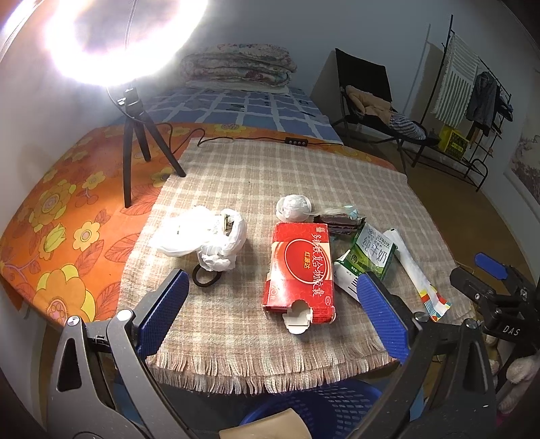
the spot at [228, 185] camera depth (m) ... 0.384
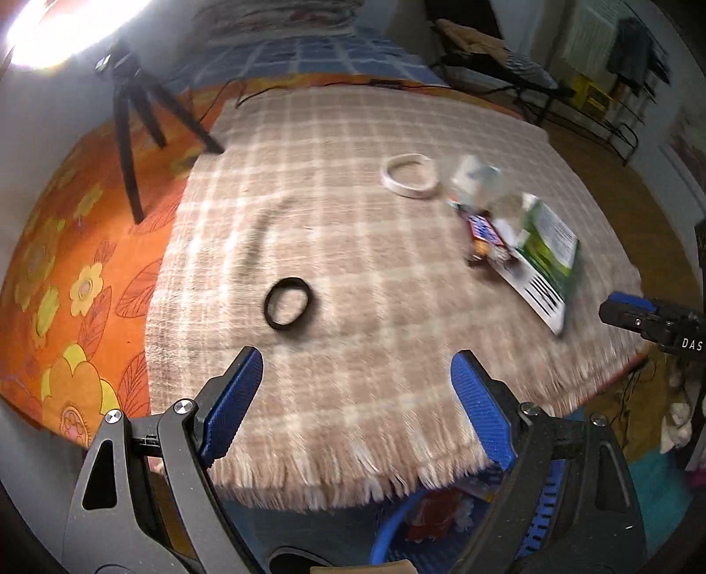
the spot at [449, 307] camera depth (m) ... 0.203
